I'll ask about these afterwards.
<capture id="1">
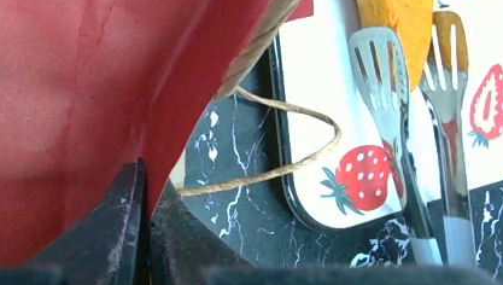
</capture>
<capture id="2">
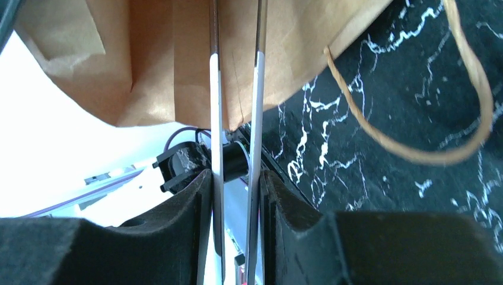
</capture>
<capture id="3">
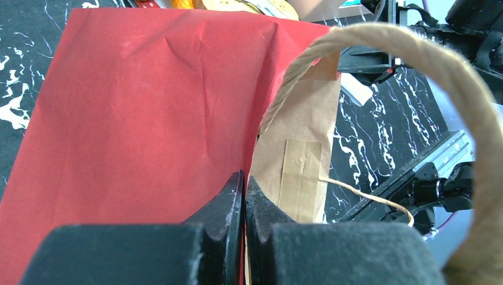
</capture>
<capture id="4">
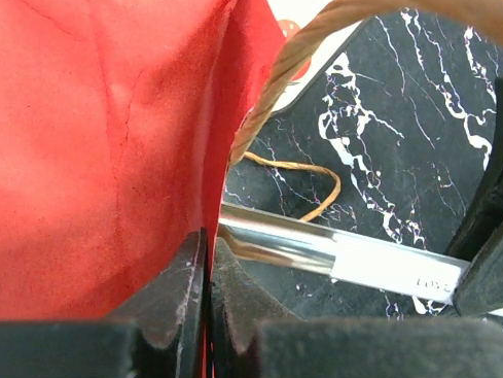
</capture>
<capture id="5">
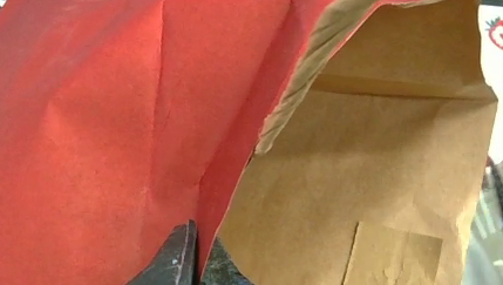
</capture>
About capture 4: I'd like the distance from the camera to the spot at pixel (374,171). About 38.5 cm
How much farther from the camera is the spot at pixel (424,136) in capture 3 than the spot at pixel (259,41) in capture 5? 46.7 cm
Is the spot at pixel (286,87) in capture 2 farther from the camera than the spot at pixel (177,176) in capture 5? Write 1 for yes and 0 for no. 1
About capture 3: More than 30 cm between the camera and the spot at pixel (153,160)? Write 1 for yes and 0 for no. 0
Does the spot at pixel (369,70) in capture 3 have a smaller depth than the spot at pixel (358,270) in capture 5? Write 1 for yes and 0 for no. 0
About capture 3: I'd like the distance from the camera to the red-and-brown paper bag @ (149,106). About 18.0 cm
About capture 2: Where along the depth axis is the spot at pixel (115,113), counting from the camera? About 23.9 cm
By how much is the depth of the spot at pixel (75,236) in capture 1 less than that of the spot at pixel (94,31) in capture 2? 7.8 cm
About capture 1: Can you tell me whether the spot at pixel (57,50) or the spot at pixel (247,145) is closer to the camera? The spot at pixel (57,50)
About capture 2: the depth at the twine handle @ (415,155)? About 17.7 cm
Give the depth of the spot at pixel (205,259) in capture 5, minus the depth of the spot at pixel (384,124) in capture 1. -25.0 cm
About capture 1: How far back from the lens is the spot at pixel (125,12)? About 18.0 cm
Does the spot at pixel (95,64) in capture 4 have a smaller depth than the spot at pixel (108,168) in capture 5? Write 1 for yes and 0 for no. 0
